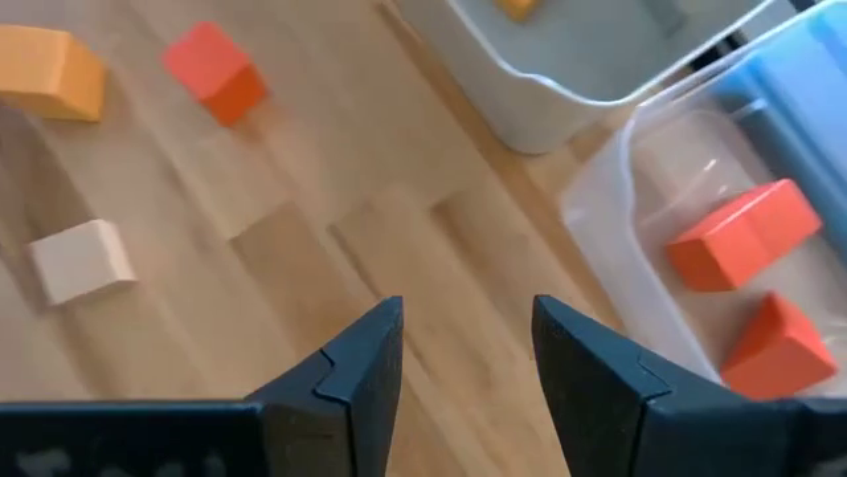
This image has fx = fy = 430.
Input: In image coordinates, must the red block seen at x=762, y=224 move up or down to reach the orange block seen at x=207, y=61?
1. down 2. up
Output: 2
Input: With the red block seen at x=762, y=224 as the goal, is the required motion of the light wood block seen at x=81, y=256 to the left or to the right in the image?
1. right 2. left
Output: 1
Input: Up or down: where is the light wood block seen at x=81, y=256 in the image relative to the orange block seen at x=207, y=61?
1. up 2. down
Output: 2
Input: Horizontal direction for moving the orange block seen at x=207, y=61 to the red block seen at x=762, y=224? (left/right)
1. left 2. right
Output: 2
